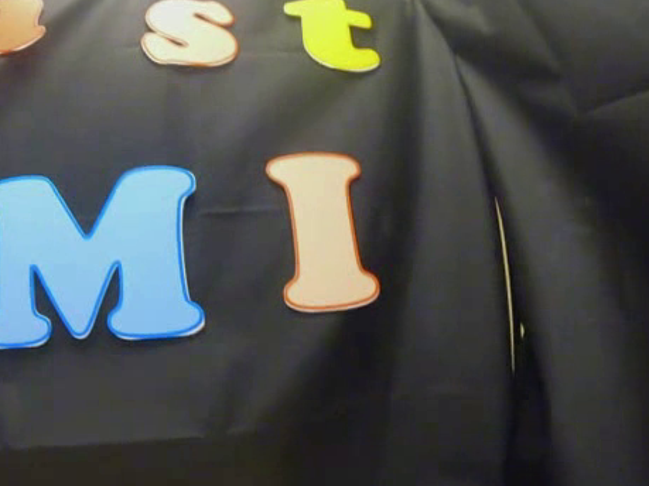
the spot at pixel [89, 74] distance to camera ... 70cm
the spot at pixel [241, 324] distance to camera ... 66cm
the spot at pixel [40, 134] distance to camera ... 64cm
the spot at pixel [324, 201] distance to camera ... 77cm
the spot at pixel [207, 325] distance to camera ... 64cm
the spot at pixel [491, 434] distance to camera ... 71cm
